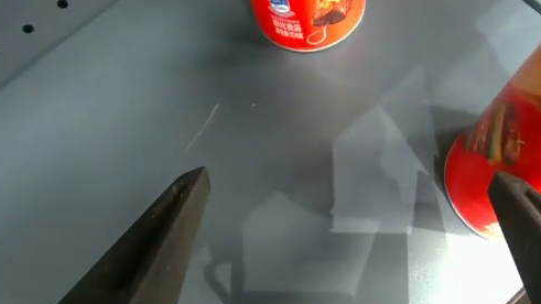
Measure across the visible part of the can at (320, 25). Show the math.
Physical size ≈ 5.3 cm
Edge pixels: (259, 25), (357, 25)
Apparent size = 357 - 259 = 98 px
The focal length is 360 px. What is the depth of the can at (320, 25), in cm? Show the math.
Distance = focal length * physical size / apparent size = 360 * 5.3 / 98 = 19.5 cm
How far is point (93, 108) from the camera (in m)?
0.191
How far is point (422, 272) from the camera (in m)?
0.164
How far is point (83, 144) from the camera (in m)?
0.187
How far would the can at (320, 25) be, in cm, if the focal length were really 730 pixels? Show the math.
Distance = focal length * physical size / apparent size = 730 * 5.3 / 98 = 39.5 cm
